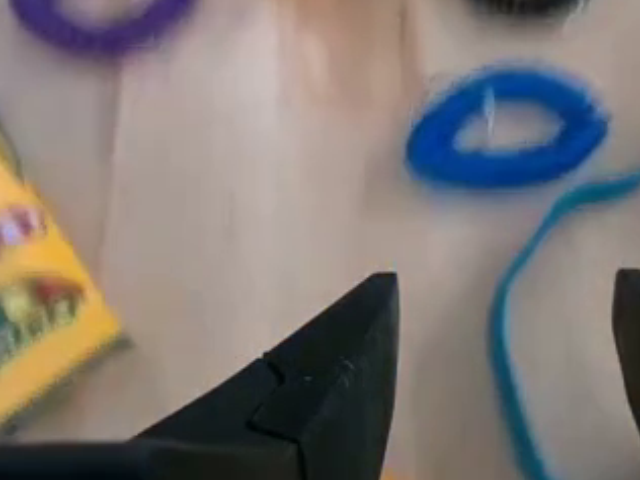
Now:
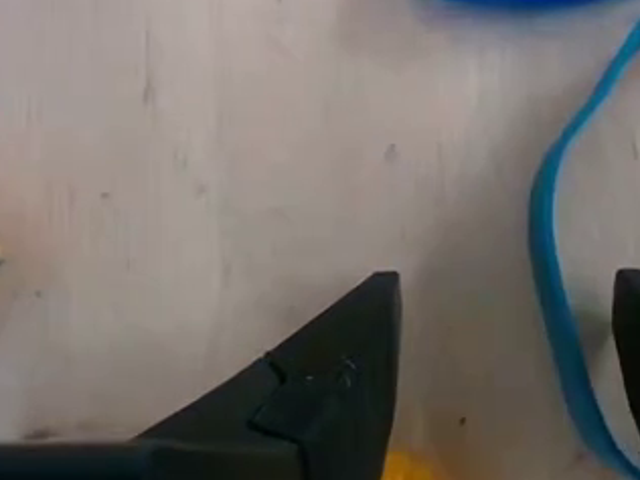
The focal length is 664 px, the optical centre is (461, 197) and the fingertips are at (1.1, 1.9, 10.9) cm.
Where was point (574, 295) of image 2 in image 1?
[521, 389]
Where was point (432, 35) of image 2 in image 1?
[422, 205]
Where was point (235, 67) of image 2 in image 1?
[291, 220]
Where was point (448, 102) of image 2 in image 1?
[432, 250]
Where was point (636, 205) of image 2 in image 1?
[561, 328]
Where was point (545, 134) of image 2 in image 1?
[497, 272]
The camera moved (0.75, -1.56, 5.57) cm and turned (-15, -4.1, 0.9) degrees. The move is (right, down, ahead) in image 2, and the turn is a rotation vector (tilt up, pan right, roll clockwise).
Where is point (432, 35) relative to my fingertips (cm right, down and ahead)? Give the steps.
Same point in image 1: (422, 205)
Lens distortion: small
Without the rotation = (422, 205) rotated by (15, 4.1, -0.9) degrees = (468, 28)
Shift in x = 468 − 432 = 36 px
Pixels from centre = 468 − 461 = 7 px
Depth = (focal length × move right − pixels from centre × move ahead) ÷ shift = (664 × 0.75 − 7 × 5.57) ÷ 36 = (498 − 38.99) ÷ 36 = 459.01 ÷ 36 = 12.8 cm
Right of the camera = (x − centre x) × depth ÷ focal length = (432 − 461) × 12.8 ÷ 664 = -0.6 cm
Down from the camera = (y − centre y) × depth ÷ focal length = (35 − 197) × 12.8 ÷ 664 = -3.1 cm
From the fingertips = (right, down, depth) − fingertips = (-0.6, -3.1, 12.8) − (1.1, 1.9, 10.9) = (-1.7, -5.0, 1.9) cm
Between the fingers? no
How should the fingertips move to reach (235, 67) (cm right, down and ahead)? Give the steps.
Same point in image 1: (291, 220)
Lens distortion: small
Without the rotation = (291, 220) rotated by (15, 4.1, -0.9) degrees = (336, 47)
Shift in x = 336 − 235 = 101 px
Pixels from centre = 336 − 461 = -125 px
Depth = (focal length × move right − pixels from centre × move ahead) ÷ shift = (664 × 0.75 − (-125) × 5.57) ÷ 101 = (498 − (-696.25)) ÷ 101 = 1194.25 ÷ 101 = 11.8 cm
Right of the camera = (x − centre x) × depth ÷ focal length = (235 − 461) × 11.8 ÷ 664 = -4.0 cm
Down from the camera = (y − centre y) × depth ÷ focal length = (67 − 197) × 11.8 ÷ 664 = -2.3 cm
From the fingertips = (right, down, depth) − fingertips = (-4.0, -2.3, 11.8) − (1.1, 1.9, 10.9) = (-5.1, -4.2, 0.9) cm
Between the fingers? no
